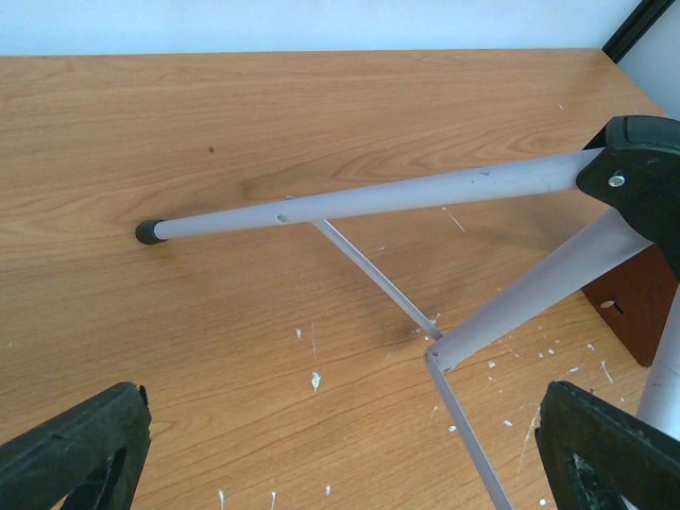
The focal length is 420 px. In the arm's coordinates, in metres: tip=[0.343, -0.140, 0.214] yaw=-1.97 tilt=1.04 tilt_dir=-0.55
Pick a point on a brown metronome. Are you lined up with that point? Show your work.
Brown metronome: at (638, 308)
Spot straight below the gripper: (259, 485)
Gap right in the picture ≈ 0.322 m
Gap up in the picture ≈ 0.145 m
Picture right, in the arm's axes = (cos(yaw), sin(yaw)) = (cos(-1.97), sin(-1.97)) = (-0.389, -0.921)
Picture up, in the arm's axes = (-sin(yaw), cos(yaw)) = (0.921, -0.389)
Move = gap right × picture right + gap up × picture up = 0.322 × (-0.389, -0.921) + 0.145 × (0.921, -0.389) = (0.008, -0.353) m
Target = tip + move = (0.343, -0.140) + (0.008, -0.353) = (0.351, -0.493) m
Distance to move = √(0.008² + (-0.353)²) = 0.353 m
Lined up (within 0.02 m)? 0.353 ≥ 0.02, so no
